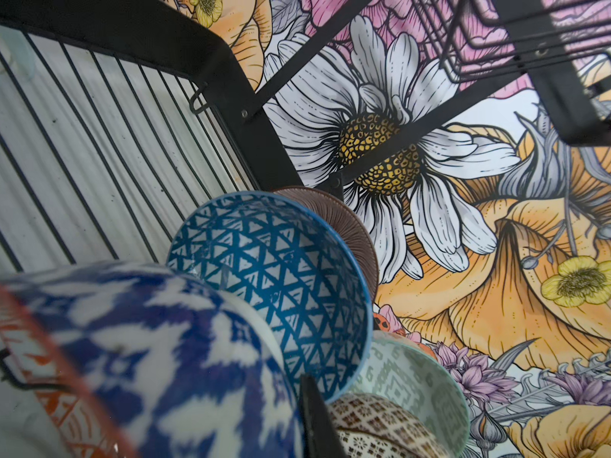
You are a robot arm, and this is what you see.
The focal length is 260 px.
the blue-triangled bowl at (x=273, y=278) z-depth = 17.9 cm
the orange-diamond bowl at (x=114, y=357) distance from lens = 3.9 cm
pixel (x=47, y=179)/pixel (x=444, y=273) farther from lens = Pixel (x=444, y=273)
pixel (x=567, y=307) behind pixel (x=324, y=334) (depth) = 15.7 cm
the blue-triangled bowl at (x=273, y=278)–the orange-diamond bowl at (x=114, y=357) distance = 14.1 cm
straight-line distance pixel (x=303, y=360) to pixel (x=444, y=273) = 26.0 cm
